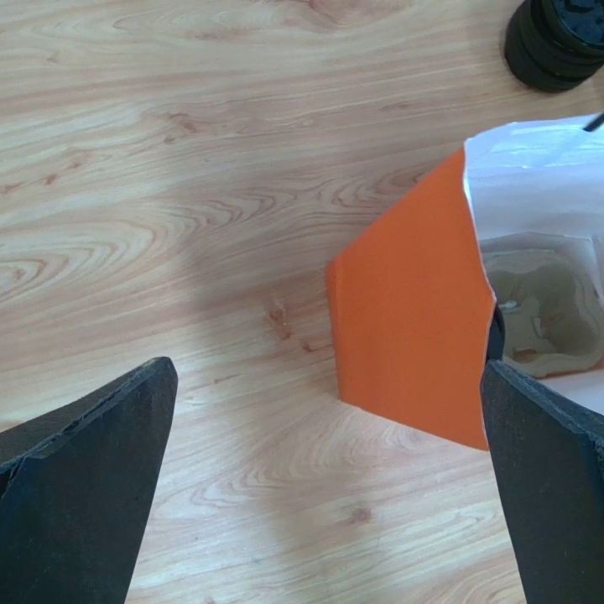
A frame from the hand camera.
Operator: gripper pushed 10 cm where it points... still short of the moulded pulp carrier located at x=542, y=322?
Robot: yes
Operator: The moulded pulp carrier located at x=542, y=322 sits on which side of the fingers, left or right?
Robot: Should be right.
